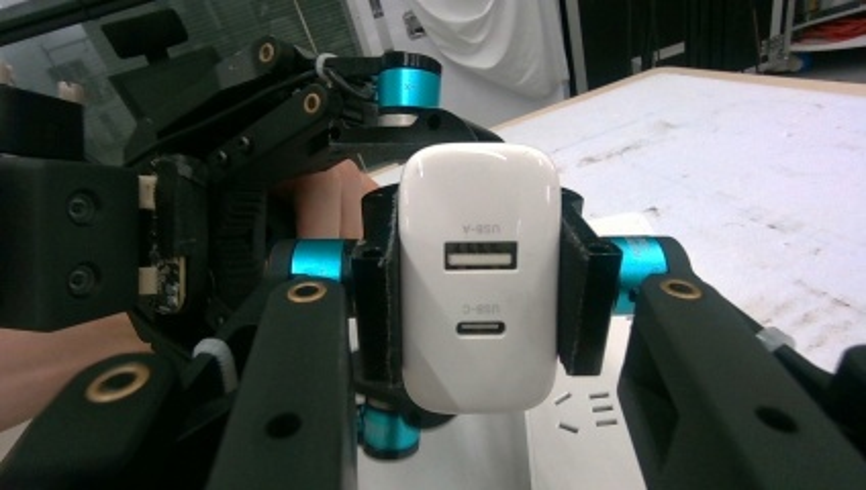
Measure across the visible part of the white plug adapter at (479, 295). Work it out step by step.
True size ≈ 5.5 cm
Opposite edges: (479, 143), (479, 411)
Size in pixels = 411 - 143 = 268 px
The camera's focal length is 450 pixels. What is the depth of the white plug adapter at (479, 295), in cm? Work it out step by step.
Depth = focal length · true size / size in pixels = 450 · 5.5 / 268 = 9.2 cm
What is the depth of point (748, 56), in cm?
123.2
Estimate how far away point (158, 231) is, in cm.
13.5
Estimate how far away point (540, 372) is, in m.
0.094
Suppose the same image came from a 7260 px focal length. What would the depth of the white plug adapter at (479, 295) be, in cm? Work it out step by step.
Depth = focal length · true size / size in pixels = 7260 · 5.5 / 268 = 149.0 cm
